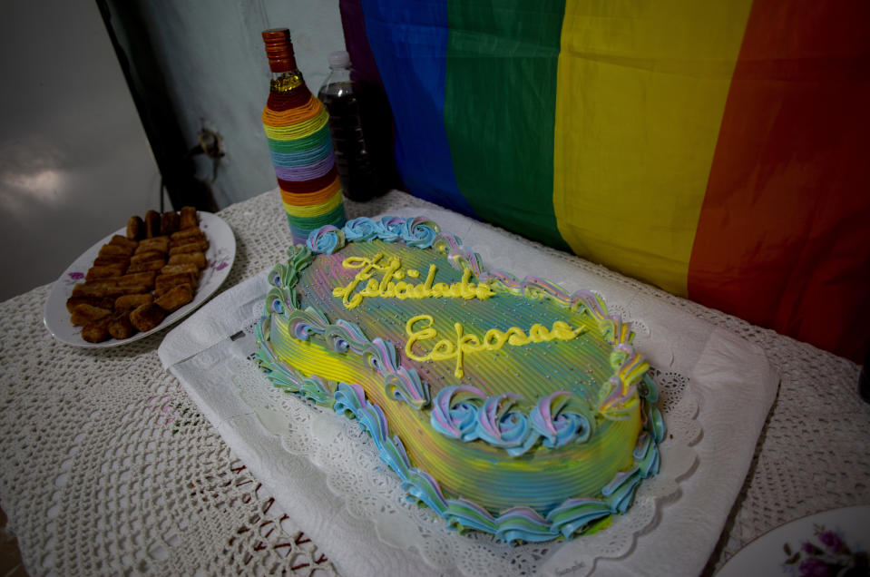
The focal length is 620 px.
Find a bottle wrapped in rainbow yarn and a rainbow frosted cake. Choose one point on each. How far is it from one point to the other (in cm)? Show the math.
Bottle wrapped in rainbow yarn: pixel (299, 145), depth ≈ 72.6 cm
Rainbow frosted cake: pixel (466, 377), depth ≈ 53.2 cm
Gap in the image plane ≈ 30.7 cm
Depth gap = 72.6 − 53.2 = 19.4 cm
Straight-line distance = √(gap in the image plane² + depth gap²) = √(30.7² + 19.4²) = 36.3 cm
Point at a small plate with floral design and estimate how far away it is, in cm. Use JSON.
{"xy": [85, 260], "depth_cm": 85.3}
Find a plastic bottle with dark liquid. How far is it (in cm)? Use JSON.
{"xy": [357, 131], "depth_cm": 90.2}
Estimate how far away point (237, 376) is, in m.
0.67
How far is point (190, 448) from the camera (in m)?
0.61
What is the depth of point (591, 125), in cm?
65.6
